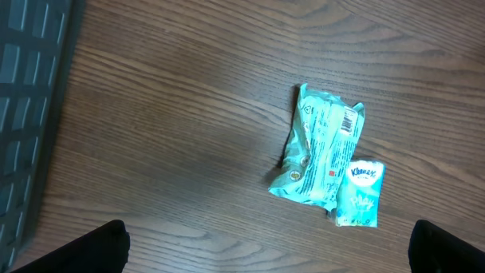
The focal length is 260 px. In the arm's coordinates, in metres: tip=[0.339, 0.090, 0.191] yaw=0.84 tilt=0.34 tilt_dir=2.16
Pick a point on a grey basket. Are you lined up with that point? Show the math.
Grey basket: pixel (37, 40)
Spot straight below the gripper: (240, 152)
Gap right in the image ≈ -0.153 m
Gap up in the image ≈ 0.098 m
Image right, in the arm's axes = (cos(yaw), sin(yaw)) = (cos(0.84), sin(0.84)) = (0.667, 0.745)
Image up, in the arm's axes = (-sin(yaw), cos(yaw)) = (-0.745, 0.667)
Move = gap right · image right + gap up · image up = -0.153 · (0.667, 0.745) + 0.098 · (-0.745, 0.667) = (-0.175, -0.049) m
Target = tip + move = (0.339, 0.090) + (-0.175, -0.049) = (0.164, 0.041) m
Length of the move = √((-0.175)² + (-0.049)²) = 0.182 m
Lined up (within 0.02 m)? 0.182 ≥ 0.02, so no
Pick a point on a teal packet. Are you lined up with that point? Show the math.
Teal packet: pixel (327, 120)
Spot straight below the gripper: (240, 152)
Gap right in the image ≈ 0.091 m
Gap up in the image ≈ 0.037 m
Image right, in the arm's axes = (cos(yaw), sin(yaw)) = (cos(0.84), sin(0.84)) = (0.667, 0.745)
Image up, in the arm's axes = (-sin(yaw), cos(yaw)) = (-0.745, 0.667)
Move = gap right · image right + gap up · image up = 0.091 · (0.667, 0.745) + 0.037 · (-0.745, 0.667) = (0.033, 0.092) m
Target = tip + move = (0.339, 0.090) + (0.033, 0.092) = (0.372, 0.182) m
Length of the move = √(0.033² + 0.092²) = 0.098 m
Lined up (within 0.02 m)? 0.098 ≥ 0.02, so no
